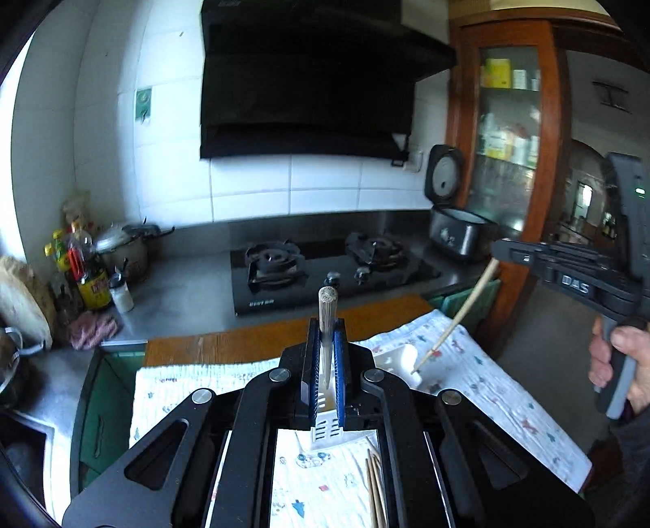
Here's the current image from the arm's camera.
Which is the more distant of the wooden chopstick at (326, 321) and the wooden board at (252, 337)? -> For the wooden chopstick at (326, 321) versus the wooden board at (252, 337), the deeper object is the wooden board.
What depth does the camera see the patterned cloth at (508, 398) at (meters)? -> Seen from the camera, the patterned cloth at (508, 398) lies at a depth of 0.375 meters.
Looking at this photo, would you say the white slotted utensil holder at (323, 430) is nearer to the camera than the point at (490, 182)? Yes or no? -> Yes
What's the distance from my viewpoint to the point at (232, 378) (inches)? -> The point at (232, 378) sits 17.2 inches from the camera.
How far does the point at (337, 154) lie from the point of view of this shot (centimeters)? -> From where the picture was taken, the point at (337, 154) is about 95.8 centimeters away.
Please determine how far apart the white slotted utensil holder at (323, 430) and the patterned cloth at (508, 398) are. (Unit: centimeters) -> The 3D distance between the white slotted utensil holder at (323, 430) and the patterned cloth at (508, 398) comes to 40.8 centimeters.
